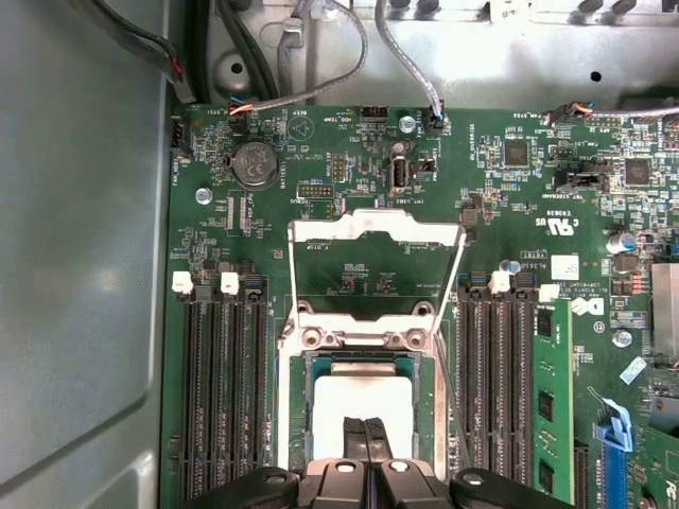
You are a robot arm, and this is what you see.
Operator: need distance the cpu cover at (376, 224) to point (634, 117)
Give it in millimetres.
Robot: Close to 153 millimeters.
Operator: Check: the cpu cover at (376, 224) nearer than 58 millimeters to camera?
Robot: no
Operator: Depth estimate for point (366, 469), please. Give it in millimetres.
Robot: Around 111 millimeters.
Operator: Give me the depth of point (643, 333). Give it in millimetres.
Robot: The camera is 193 millimeters from point (643, 333).
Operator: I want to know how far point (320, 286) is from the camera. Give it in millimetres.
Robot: Somewhere near 193 millimeters.
